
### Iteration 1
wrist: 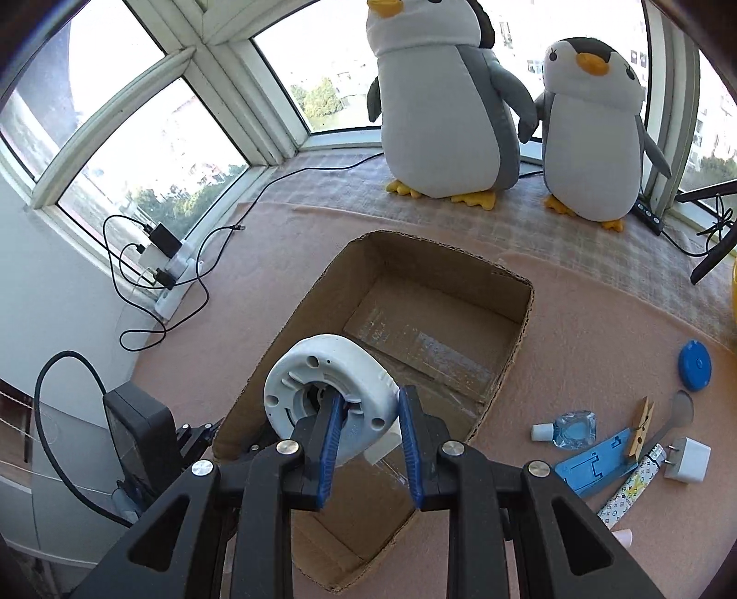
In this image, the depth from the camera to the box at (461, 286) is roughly 24.2 cm.

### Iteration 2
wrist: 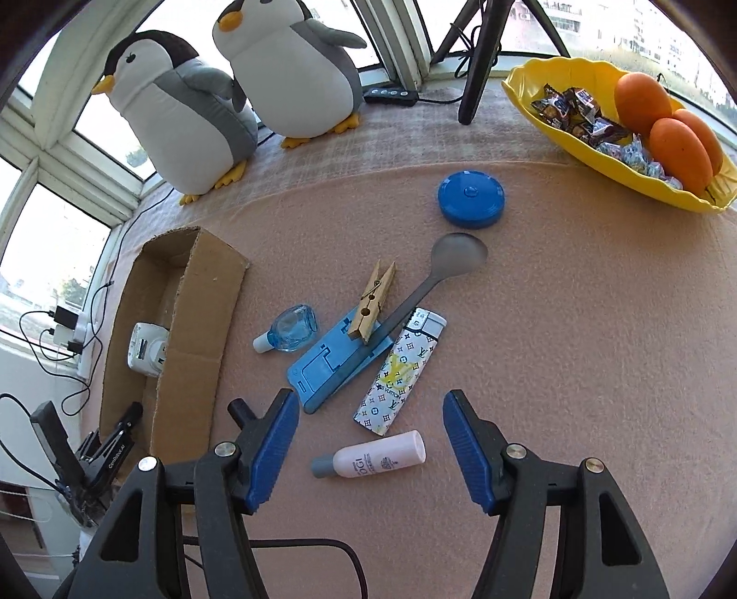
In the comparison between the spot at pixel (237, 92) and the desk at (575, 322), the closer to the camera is the desk at (575, 322).
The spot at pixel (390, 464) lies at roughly 14.5 cm from the camera.
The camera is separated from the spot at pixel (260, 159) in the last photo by 32.1 cm.

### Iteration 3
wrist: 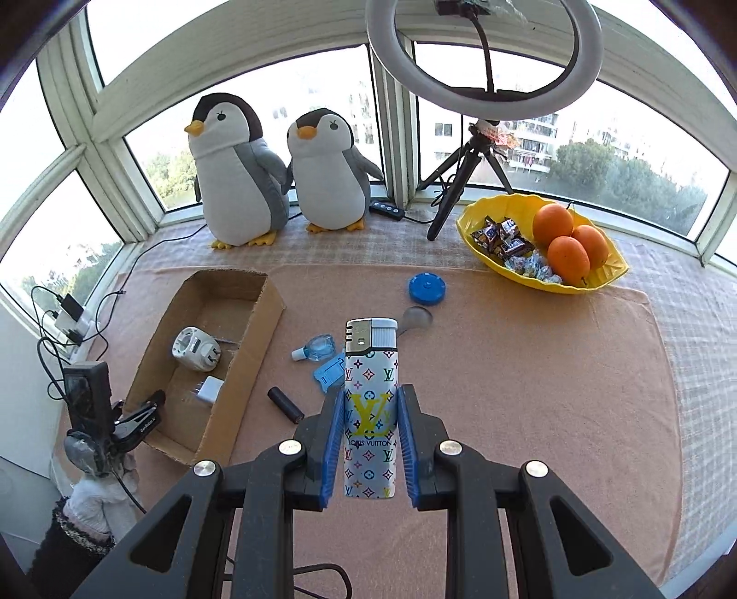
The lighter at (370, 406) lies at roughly 11.2 cm from the camera.
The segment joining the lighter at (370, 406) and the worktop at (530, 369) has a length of 28.1 cm.
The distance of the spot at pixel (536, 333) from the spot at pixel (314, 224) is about 40.4 cm.

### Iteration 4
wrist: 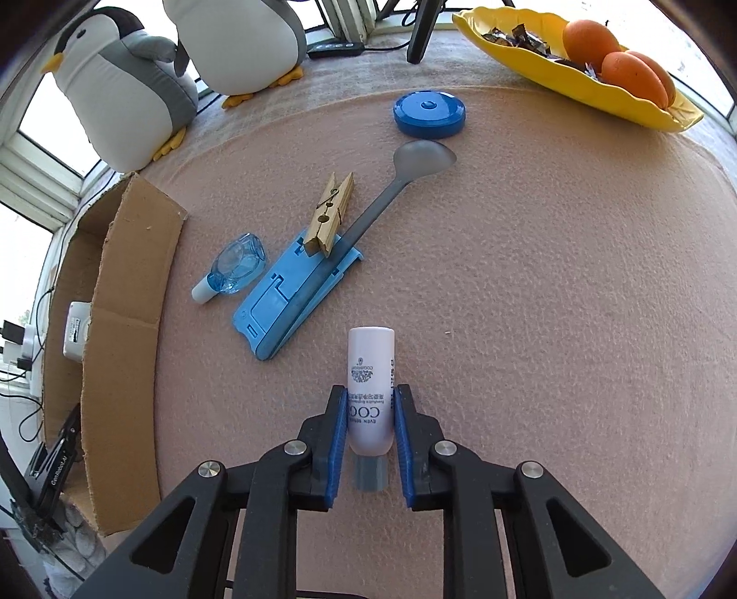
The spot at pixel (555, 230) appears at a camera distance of 12.7 cm.
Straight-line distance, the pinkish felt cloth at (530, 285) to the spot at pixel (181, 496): 16.0 cm.
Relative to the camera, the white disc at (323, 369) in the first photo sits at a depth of 11.2 cm.

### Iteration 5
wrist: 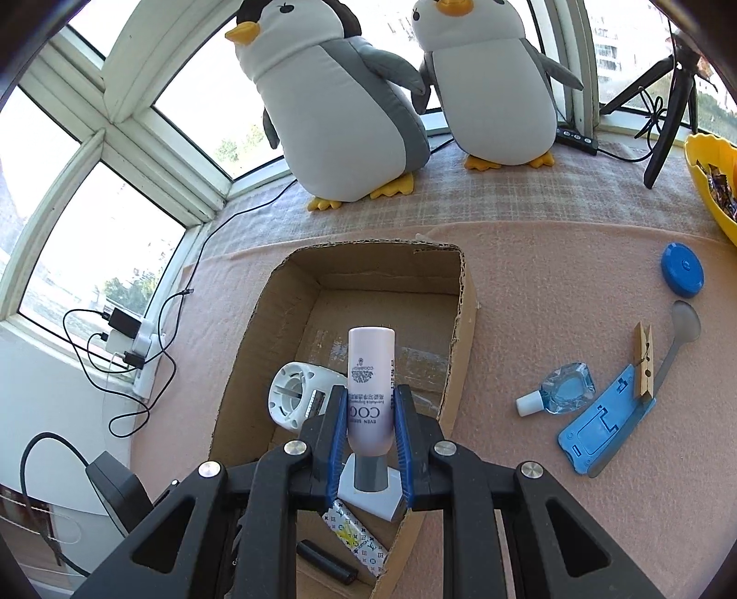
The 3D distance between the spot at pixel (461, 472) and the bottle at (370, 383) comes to 5.4 cm.

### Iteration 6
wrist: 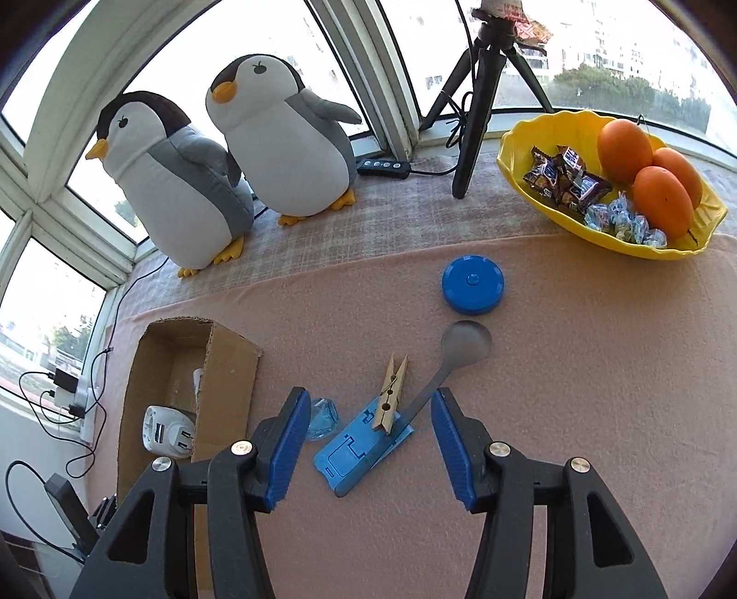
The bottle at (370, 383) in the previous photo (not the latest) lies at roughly 11.2 cm from the camera.
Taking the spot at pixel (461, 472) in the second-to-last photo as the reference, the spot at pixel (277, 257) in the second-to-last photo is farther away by 29.1 cm.
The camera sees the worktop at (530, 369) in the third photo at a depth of 30.9 cm.
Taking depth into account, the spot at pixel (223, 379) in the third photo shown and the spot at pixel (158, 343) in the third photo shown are 12.4 cm apart.
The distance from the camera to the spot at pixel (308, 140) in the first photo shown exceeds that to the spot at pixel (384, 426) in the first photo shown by 43.4 cm.
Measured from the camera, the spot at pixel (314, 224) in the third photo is 48.4 cm away.
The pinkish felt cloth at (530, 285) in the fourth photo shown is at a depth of 12.5 cm.
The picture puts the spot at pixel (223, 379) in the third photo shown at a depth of 34.3 cm.
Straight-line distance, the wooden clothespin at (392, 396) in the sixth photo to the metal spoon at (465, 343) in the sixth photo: 6.5 cm.
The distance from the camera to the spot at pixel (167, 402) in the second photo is 16.9 cm.
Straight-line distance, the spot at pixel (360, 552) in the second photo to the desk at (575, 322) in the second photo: 20.8 cm.
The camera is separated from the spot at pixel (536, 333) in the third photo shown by 33.4 cm.
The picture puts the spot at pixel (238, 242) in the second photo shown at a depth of 27.3 cm.
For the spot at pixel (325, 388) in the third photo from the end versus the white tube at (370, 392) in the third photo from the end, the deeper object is the spot at pixel (325, 388) in the third photo from the end.
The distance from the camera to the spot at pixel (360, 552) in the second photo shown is 14.7 cm.
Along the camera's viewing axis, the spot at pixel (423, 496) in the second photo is 14.9 cm out.
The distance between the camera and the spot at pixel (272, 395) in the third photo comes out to 31.7 cm.
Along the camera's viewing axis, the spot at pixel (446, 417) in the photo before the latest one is 14.3 cm out.
